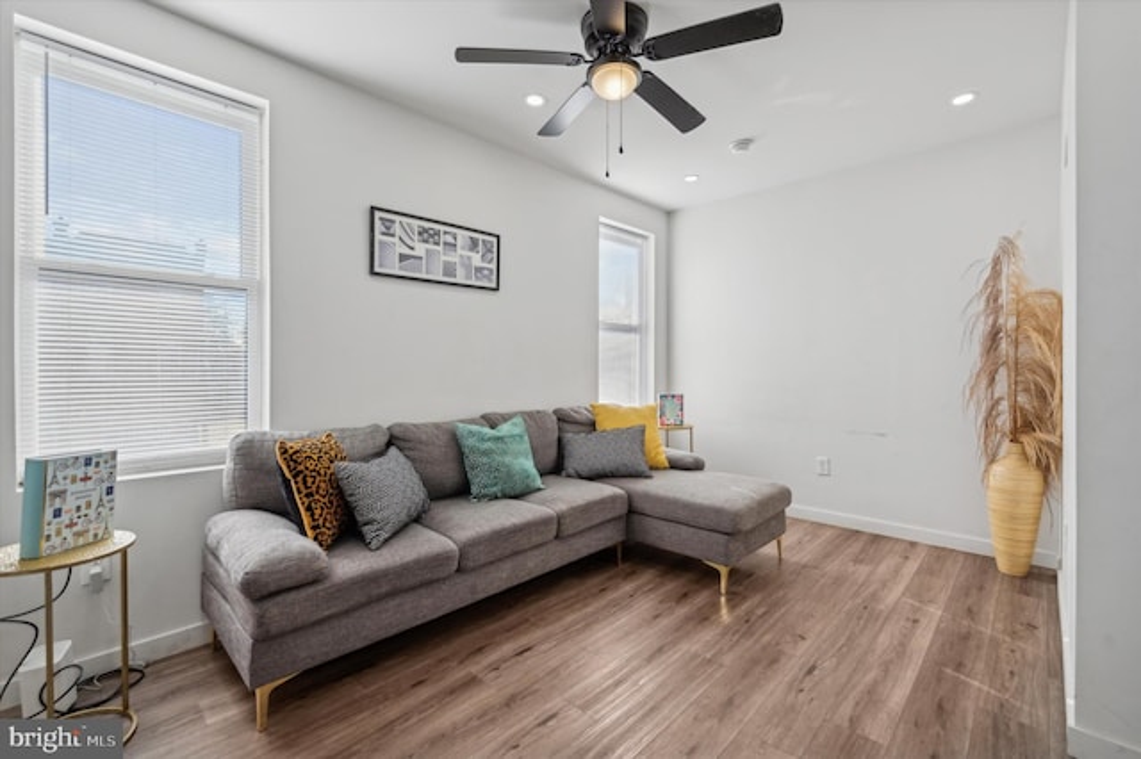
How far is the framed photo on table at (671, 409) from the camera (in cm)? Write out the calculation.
Edges: (671, 392), (671, 426)
Physical size ≈ 29.2 cm
Size in pixels = 426 − 392 = 34 px
Focal length ≈ 500 px
Depth = focal length × physical size ÷ size in pixels = 500 × 29.2 ÷ 34 = 429.4 cm
